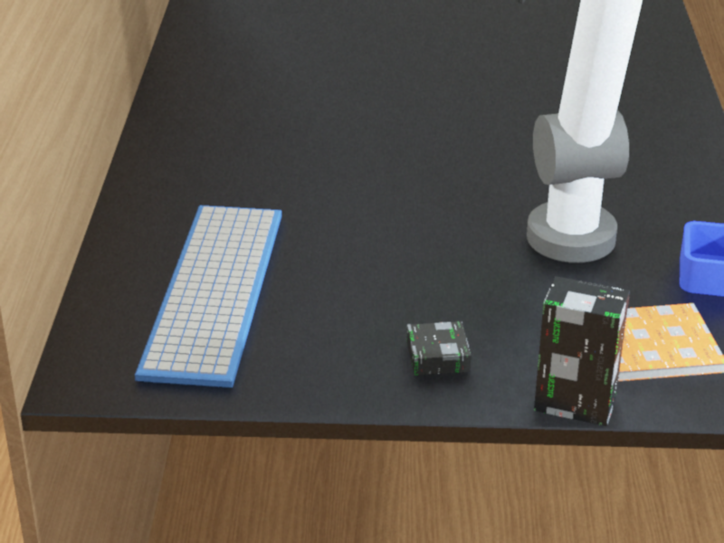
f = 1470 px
* **spatial distance the keyboard at (211, 298) to the box at (580, 350) (meters):** 0.6
* **true distance the point at (533, 290) to the point at (656, 355) (meters):** 0.2
* **sensor-to-keyboard at (211, 298) distance (meters):** 2.1
* **the point at (72, 92) range from camera (meters):** 2.1
* **farther from camera (the point at (533, 290) vs the box at (580, 350)):** point at (533, 290)
* **the point at (615, 57) camera range (meters):** 2.0
* **the point at (635, 45) camera distance (meters):** 2.8
* **the point at (255, 283) z distance from camera (meters):** 2.1
